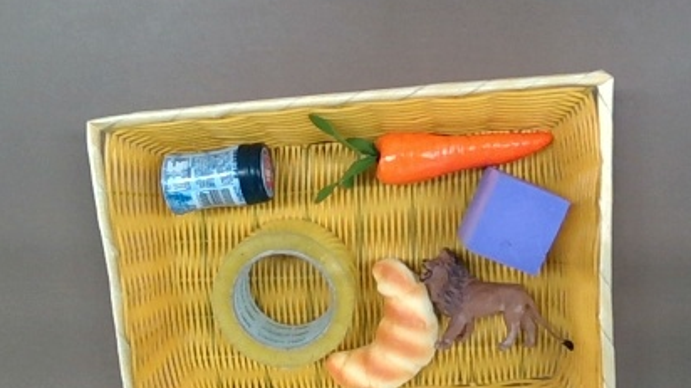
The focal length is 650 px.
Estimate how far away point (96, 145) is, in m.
0.480
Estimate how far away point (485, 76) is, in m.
0.530
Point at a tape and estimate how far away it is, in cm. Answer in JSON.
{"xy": [274, 343], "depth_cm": 52.2}
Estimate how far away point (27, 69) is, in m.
0.538
